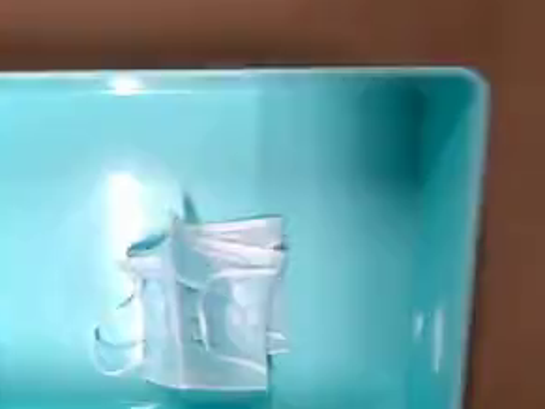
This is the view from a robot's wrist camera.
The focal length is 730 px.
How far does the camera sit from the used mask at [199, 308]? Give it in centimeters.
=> 46.6 centimeters
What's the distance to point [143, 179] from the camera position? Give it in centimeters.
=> 47.8 centimeters
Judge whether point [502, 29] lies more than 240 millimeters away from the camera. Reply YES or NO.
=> YES
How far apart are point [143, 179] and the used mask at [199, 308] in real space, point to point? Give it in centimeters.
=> 9.3 centimeters
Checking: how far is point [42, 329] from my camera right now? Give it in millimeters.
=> 496 millimeters
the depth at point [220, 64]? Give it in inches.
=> 18.2 inches
